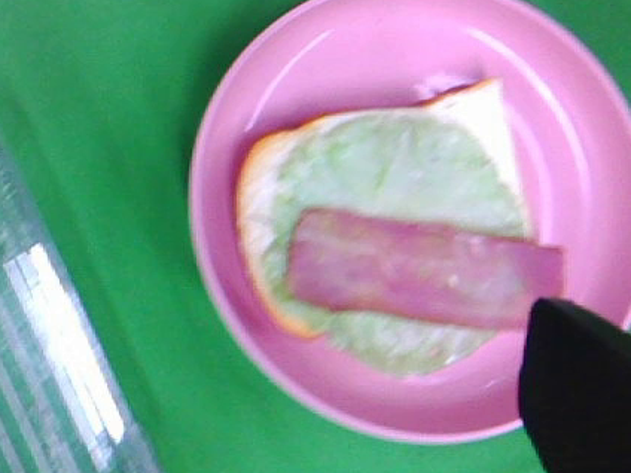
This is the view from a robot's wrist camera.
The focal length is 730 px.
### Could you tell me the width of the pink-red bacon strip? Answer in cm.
I'd put it at 4.3 centimetres.

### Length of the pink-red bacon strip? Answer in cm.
12.4 centimetres end to end.

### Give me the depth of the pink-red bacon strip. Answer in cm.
I'd estimate 32.6 centimetres.

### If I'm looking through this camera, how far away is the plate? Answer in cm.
34.8 centimetres or so.

